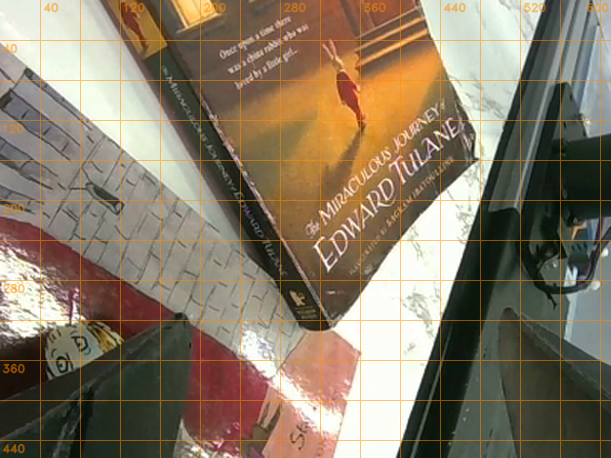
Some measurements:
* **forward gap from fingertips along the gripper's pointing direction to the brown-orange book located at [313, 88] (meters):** 0.10
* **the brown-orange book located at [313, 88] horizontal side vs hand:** left
